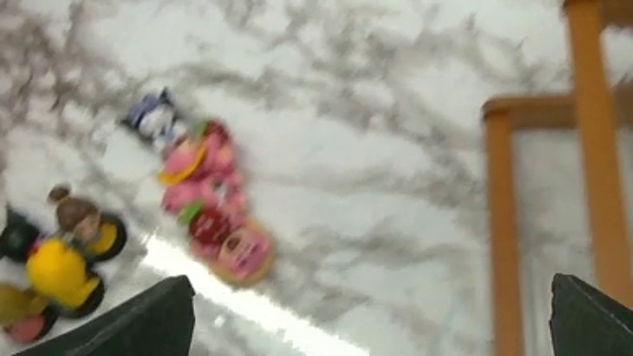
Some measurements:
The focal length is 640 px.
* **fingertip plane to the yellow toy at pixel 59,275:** 7.0 inches
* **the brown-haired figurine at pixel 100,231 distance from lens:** 19.7 inches
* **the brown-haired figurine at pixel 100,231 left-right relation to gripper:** left
